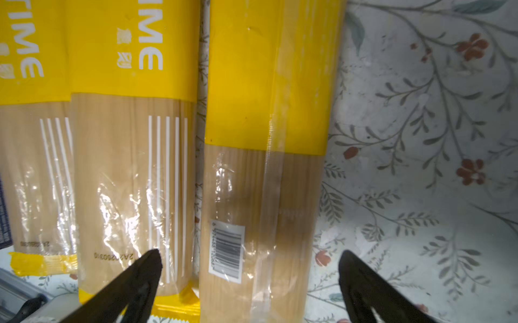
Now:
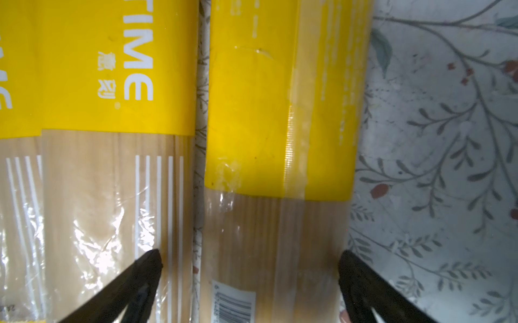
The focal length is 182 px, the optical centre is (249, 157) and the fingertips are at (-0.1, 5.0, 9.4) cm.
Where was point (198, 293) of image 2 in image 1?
[199, 238]
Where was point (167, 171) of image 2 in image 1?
[174, 129]
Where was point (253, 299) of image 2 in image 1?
[243, 231]
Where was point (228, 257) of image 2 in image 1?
[224, 198]
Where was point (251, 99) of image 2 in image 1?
[243, 70]
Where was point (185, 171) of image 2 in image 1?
[188, 130]
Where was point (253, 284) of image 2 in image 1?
[243, 219]
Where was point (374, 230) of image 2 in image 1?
[345, 185]
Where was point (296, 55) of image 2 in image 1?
[280, 33]
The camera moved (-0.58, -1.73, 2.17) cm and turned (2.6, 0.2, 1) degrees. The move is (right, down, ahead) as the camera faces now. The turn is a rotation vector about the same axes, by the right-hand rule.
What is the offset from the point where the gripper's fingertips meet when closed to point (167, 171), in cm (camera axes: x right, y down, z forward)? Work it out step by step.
Match in image 1: (174, 129)
Lens distortion: small, but non-square pixels can throw off triangulation
Estimated depth ≈ 9.6 cm
Right of the camera = (x - centre x) × depth / focal length = (167 - 249) × 9.6 / 182 = -4.3 cm
Down from the camera = (y - centre y) × depth / focal length = (171 - 157) × 9.6 / 182 = 0.7 cm
From the fingertips = (right, down, depth) - fingertips = (-4.3, 0.7, 9.6) - (-0.1, 5.0, 9.4) = (-4.2, -4.3, 0.2) cm
Would the fingertips close on that exact spot? no
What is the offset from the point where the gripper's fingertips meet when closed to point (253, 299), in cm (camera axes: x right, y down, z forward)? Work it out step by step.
Match in image 1: (243, 231)
Lens distortion: small
With the camera's turn undone = (243, 231) rotated by (-2.6, -0.2, -1) degrees = (244, 241)
Shift in y = 241 - 299 = -58 px
Pixels from centre = 241 - 157 = 84 px
Depth = (focal length × move down - pixels from centre × move ahead) / shift = (182 × (-1.73) - 84 × 2.17) / (-58) = (-314.86 - 182.28) / (-58) = -497.14 / (-58) = 8.6 cm
Right of the camera ≈ 0.2 cm
Down from the camera ≈ 6.3 cm
From the fingertips = (right, down, depth) - fingertips = (0.2, 6.3, 8.6) - (-0.1, 5.0, 9.4) = (0.3, 1.3, -0.8) cm
Would the fingertips close on that exact spot? yes
